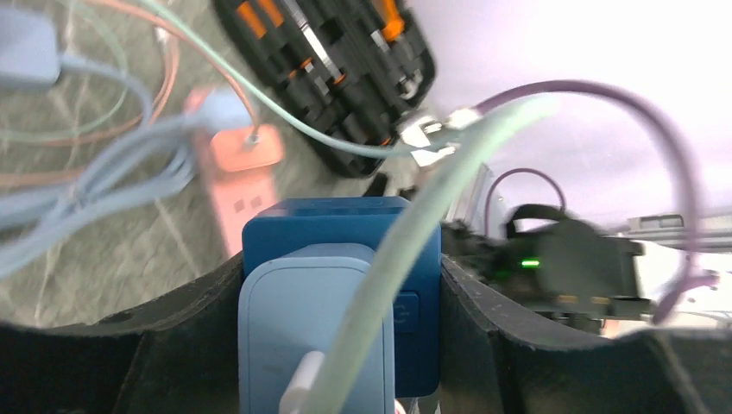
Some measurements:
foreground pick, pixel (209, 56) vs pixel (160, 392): pixel (160, 392)
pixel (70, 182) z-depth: 25.6 cm
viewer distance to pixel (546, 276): 21.3 cm
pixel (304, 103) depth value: 38.1 cm
